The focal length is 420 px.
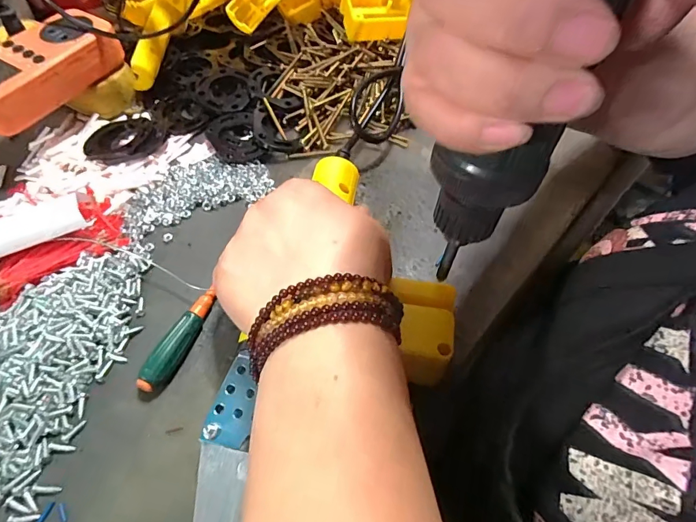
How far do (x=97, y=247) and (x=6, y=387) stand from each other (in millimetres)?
100

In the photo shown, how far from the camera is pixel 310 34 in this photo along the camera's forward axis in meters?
0.419

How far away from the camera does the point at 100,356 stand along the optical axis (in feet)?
0.839

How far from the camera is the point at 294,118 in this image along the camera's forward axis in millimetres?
372

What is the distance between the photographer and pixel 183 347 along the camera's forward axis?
0.253 meters

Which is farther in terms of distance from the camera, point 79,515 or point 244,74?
point 244,74

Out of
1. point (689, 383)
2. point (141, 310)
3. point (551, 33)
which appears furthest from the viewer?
point (141, 310)

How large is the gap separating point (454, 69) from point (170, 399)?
9.09 inches

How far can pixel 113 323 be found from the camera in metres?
0.266

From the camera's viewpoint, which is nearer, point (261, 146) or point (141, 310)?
point (141, 310)

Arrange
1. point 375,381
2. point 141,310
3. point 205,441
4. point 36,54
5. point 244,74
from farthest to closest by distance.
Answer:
1. point 244,74
2. point 36,54
3. point 141,310
4. point 205,441
5. point 375,381

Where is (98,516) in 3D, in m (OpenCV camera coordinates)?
(-0.130, 0.131, 0.218)

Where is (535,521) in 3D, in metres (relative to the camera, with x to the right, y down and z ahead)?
(0.080, 0.111, 0.187)

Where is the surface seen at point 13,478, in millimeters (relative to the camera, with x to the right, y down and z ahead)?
(-179, 115, 222)

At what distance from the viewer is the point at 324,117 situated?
1.225 ft

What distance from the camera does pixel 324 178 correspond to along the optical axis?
0.932 ft

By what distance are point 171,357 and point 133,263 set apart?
0.285 ft

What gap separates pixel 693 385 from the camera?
17.9 cm

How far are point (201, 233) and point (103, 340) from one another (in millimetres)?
98

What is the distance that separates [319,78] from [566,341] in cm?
30.5

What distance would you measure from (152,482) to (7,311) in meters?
0.153

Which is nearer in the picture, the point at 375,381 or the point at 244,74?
the point at 375,381

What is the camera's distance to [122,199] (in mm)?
322
